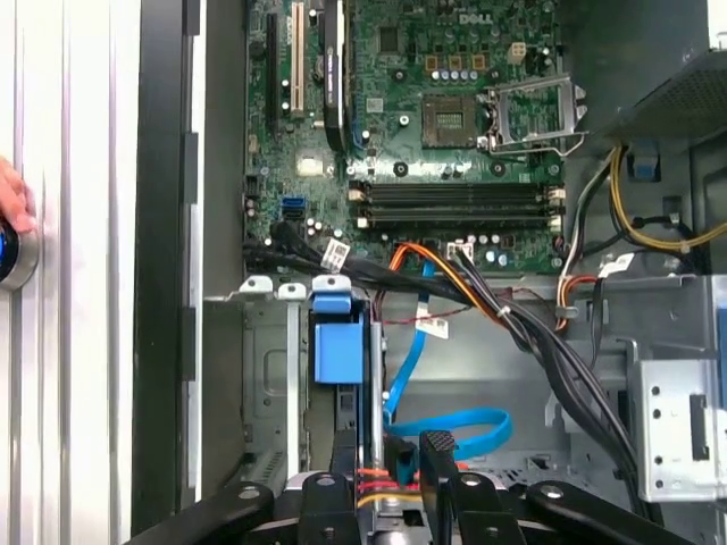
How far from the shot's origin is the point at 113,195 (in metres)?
0.369

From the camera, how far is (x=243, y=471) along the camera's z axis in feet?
1.060

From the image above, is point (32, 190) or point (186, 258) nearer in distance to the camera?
point (186, 258)

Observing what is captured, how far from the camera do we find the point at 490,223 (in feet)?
1.069

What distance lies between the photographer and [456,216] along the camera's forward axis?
0.334 meters

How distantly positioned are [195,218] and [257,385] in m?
0.194

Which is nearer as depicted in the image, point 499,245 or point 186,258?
point 186,258

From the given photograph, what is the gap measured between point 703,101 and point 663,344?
14.9 centimetres

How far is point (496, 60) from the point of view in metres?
0.352

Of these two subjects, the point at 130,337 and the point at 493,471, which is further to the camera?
the point at 130,337

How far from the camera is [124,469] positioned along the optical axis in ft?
1.172

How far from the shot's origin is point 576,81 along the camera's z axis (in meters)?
0.336

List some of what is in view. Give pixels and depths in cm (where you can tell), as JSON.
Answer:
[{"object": "light blue data cable", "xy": [448, 426]}, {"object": "disk", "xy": [337, 348], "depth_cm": 20.1}]

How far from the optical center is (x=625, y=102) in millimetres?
275

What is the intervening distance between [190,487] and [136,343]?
6.5 cm

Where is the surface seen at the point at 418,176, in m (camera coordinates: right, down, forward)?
(0.044, -0.078, 0.348)

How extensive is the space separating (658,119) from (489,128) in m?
0.111

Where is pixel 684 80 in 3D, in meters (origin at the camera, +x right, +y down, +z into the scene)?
(0.171, -0.104, 0.235)
